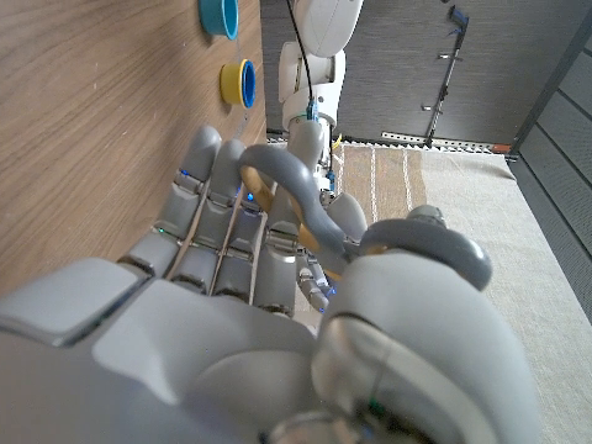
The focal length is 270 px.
Estimate depth: the yellow cup seen at x=237, y=82. (in m) Just the number.
0.54

I'd like the distance from the camera to the surface at x=11, y=241. (in m) Just the number.
0.19

Find the depth of the surface at x=365, y=61. (in m) Just the number.
1.90

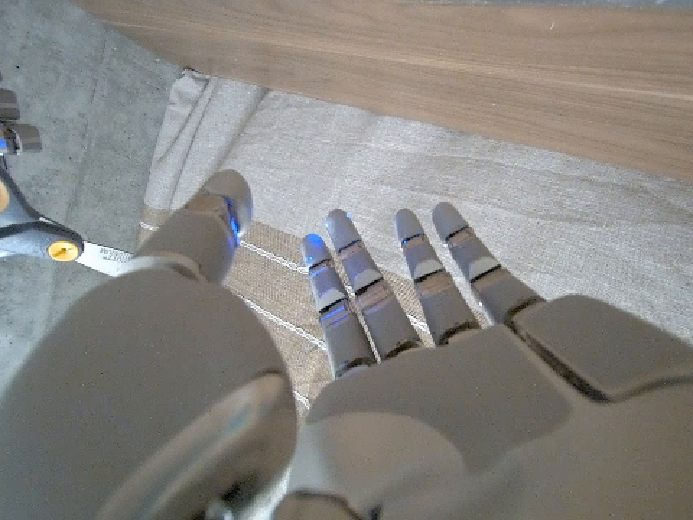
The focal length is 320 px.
Estimate depth: the surface at x=389, y=119. (in m) Just the number.
0.56

I'd like the distance from the camera to the surface at x=246, y=129. (in m) Just the number.
0.75

Find the depth of the surface at x=146, y=214. (in m) Just the number.
0.93

